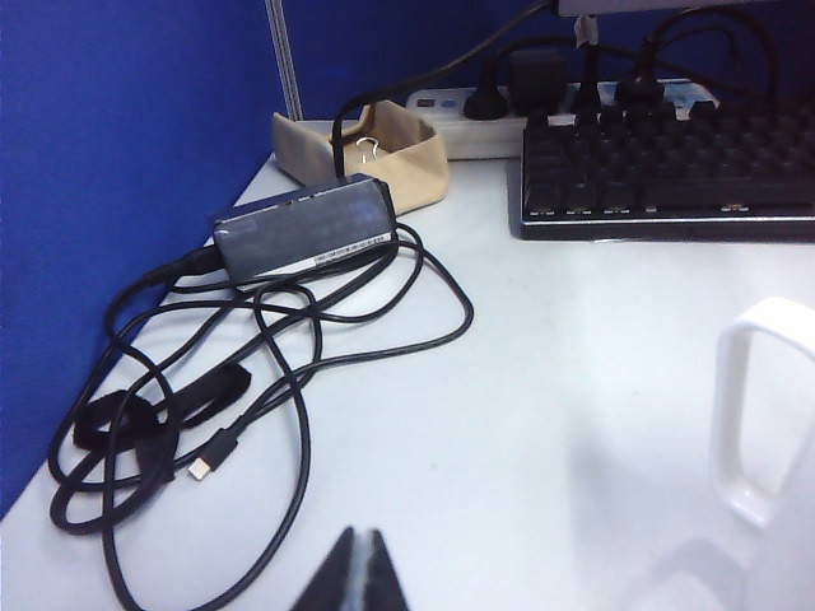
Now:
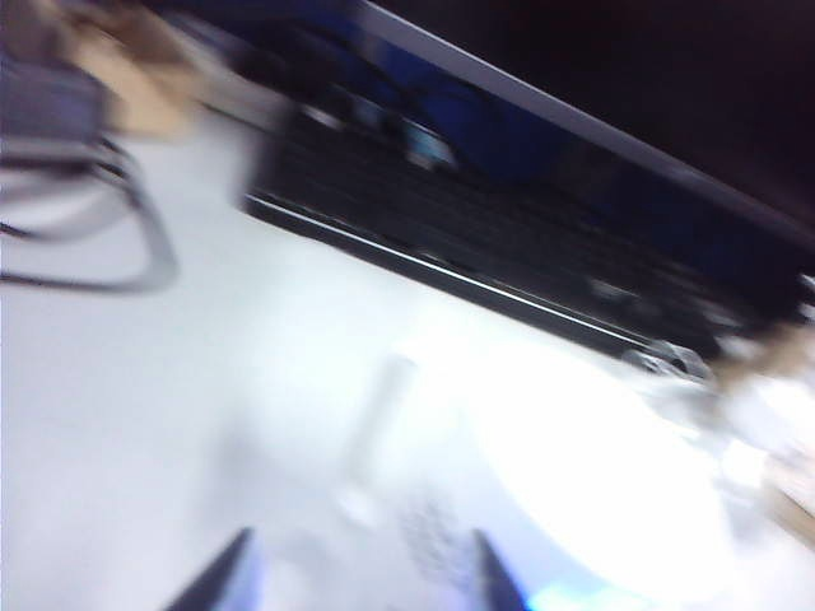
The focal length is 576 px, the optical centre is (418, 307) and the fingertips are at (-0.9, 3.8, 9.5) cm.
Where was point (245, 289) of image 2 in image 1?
[546, 310]
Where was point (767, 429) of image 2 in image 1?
out of view
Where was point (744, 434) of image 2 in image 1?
out of view
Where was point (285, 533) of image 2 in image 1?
[682, 547]
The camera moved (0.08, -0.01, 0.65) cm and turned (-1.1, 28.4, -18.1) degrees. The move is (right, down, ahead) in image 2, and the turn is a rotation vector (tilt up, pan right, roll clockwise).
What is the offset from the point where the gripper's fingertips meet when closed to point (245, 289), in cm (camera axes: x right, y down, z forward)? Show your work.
Match in image 1: (546, 310)
Lens distortion: small
With the camera's turn undone = (546, 310) rotated by (1.1, -28.4, 18.1) degrees = (253, 293)
Parallax in x = 253 - 245 = 8 px, too small to triangulate
Depth by eye ≈ 33.6 cm
Right of the camera = (x - centre x) * depth / focal length = (245 - 418) * 33.6 / 576 = -10.1 cm
Down from the camera = (y - centre y) * depth / focal length = (289 - 307) * 33.6 / 576 = -1.1 cm
Offset = (right, down, depth) - fingertips = (-10.1, -1.1, 33.6) - (-0.9, 3.8, 9.5) = (-9.2, -4.9, 24.1) cm
Between the fingers? no
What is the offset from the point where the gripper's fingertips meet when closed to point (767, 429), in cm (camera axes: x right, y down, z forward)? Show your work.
Match in image 1: out of view, so can't triangulate
Depth by eye ≈ 28.2 cm
Right of the camera ≈ 16.9 cm
Down from the camera ≈ 6.0 cm
Offset = (right, down, depth) - fingertips = (16.9, 6.0, 28.2) - (-0.9, 3.8, 9.5) = (17.8, 2.2, 18.7) cm
Between the fingers? no
